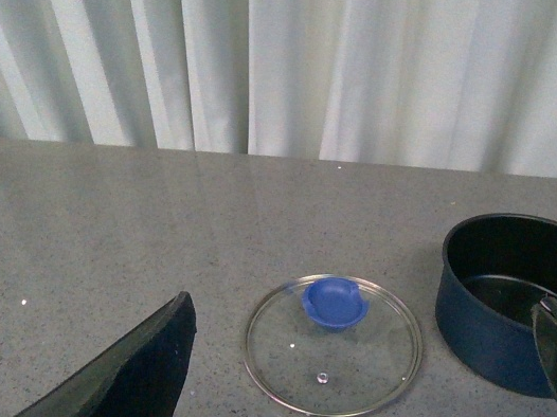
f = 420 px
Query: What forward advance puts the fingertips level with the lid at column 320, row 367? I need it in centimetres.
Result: The lid at column 320, row 367: 18.1 cm.
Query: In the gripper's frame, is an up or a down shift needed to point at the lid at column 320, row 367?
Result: Move the gripper down.
